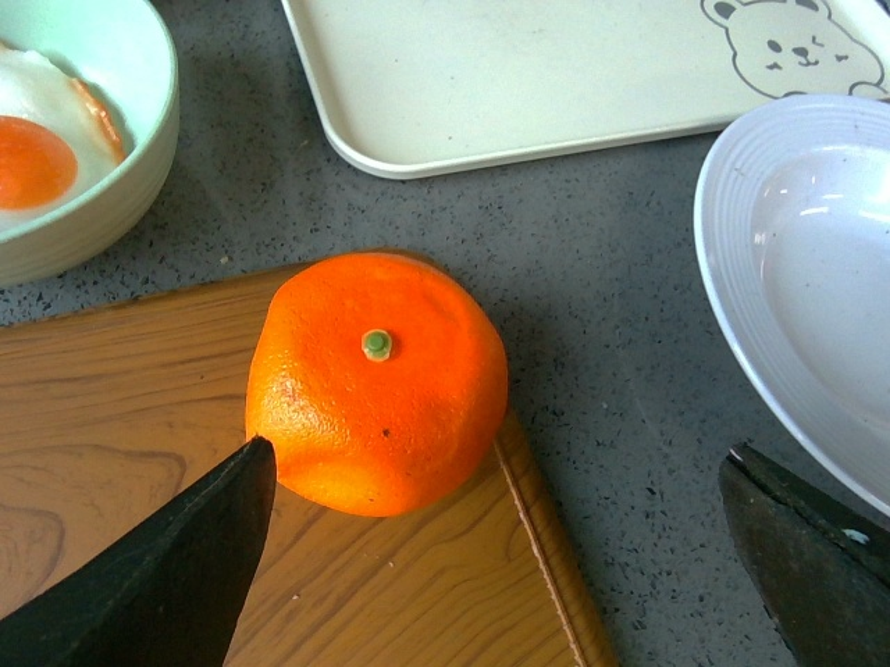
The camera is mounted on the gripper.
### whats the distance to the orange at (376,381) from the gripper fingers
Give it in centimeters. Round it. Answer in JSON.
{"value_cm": 4}

